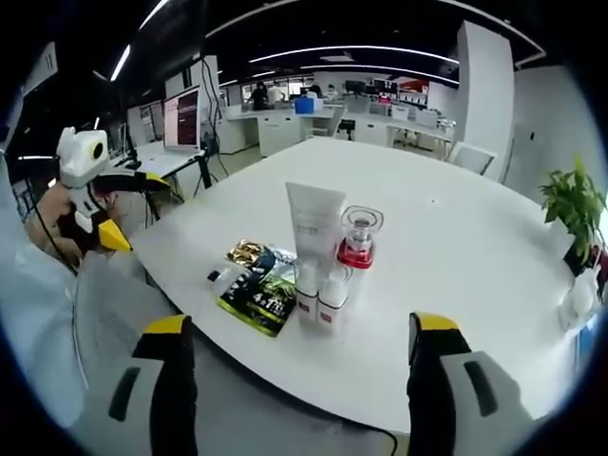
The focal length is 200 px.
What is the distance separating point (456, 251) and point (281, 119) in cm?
281.3

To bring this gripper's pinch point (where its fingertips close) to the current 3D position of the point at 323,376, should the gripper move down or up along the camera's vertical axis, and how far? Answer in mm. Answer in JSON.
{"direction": "down", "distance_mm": 127}

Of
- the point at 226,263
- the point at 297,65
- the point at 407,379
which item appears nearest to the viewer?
the point at 407,379

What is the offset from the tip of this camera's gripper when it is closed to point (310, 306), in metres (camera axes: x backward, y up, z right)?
(-0.094, -0.036, -0.001)

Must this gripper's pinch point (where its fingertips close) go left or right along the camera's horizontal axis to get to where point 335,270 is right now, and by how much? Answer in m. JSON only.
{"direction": "right", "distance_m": 0.022}

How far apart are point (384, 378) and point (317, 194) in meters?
0.237

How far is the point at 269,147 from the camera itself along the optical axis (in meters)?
2.933

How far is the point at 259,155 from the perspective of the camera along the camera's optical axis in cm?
322.5

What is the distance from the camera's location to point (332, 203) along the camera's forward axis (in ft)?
0.595

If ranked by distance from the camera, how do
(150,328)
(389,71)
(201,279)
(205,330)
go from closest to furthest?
(150,328) → (205,330) → (201,279) → (389,71)

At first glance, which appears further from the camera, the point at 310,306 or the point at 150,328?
the point at 310,306

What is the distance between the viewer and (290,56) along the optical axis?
3741 millimetres

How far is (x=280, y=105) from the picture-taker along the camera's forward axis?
362.3 cm

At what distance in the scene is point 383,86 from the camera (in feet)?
11.622

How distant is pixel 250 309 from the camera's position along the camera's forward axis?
279mm

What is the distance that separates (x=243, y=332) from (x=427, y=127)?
2981 mm

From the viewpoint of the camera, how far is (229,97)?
14.328 ft

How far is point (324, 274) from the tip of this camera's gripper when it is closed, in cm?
6.6

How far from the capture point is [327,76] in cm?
426.0

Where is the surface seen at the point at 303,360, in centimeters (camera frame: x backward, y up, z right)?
(-21.7, -16.9, 0.3)

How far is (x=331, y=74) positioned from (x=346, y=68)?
464mm

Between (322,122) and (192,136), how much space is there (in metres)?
2.540

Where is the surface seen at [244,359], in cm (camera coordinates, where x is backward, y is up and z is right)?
(-21.7, -17.3, -7.5)

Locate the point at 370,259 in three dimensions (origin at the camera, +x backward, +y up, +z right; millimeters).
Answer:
(-190, -31, 69)

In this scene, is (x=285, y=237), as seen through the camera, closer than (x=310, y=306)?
No

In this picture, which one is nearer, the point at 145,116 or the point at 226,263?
the point at 226,263

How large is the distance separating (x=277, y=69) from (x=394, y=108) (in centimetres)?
386.3
